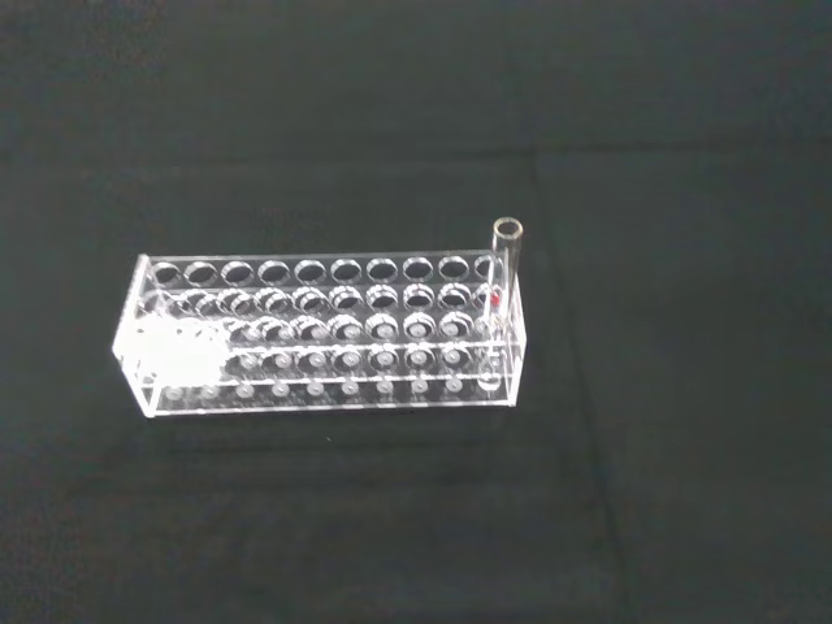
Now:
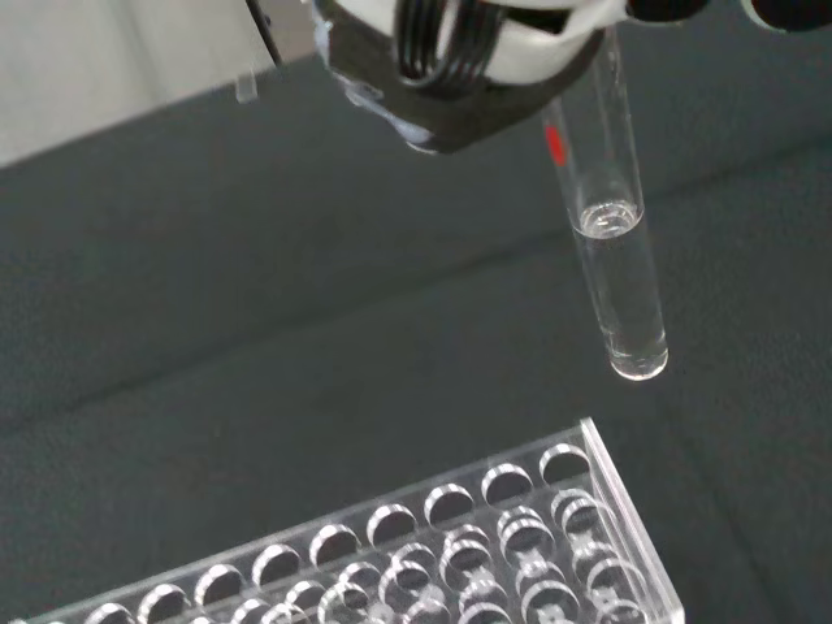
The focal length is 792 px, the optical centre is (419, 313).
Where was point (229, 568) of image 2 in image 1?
[281, 264]
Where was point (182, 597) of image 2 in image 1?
[249, 271]
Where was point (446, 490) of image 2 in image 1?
[418, 260]
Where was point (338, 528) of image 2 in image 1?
[349, 262]
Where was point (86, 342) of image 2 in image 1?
[176, 123]
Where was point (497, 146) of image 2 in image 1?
[506, 80]
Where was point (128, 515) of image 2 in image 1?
[194, 239]
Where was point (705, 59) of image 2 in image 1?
[669, 67]
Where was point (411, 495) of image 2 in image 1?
[398, 258]
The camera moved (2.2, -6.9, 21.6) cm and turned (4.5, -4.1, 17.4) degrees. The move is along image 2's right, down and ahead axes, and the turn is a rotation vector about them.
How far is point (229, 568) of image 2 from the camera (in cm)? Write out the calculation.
In image 1: (281, 264)
Lens distortion: small
Corrected for the turn = (281, 264) rotated by (-4.5, 4.1, -17.4) degrees = (339, 360)
Parallax in y = 360 - 568 = -208 px
Pixels from centre = 360 - 313 = 47 px
Depth = (focal length * move down - pixels from centre * move ahead) / parallax = (792 * (-6.9) - 47 * 21.6) / (-208) = (-5464.8 - 1015.2) / (-208) = -6480 / (-208) = 31.2 cm
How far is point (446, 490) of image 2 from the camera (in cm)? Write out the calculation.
In image 1: (418, 260)
Lens distortion: small
Corrected for the turn = (418, 260) rotated by (-4.5, 4.1, -17.4) degrees = (467, 315)
Parallax in y = 315 - 490 = -175 px
Pixels from centre = 315 - 313 = 2 px
Depth = (focal length * move down - pixels from centre * move ahead) / parallax = (792 * (-6.9) - 2 * 21.6) / (-175) = (-5464.8 - 43.2) / (-175) = -5508 / (-175) = 31.5 cm
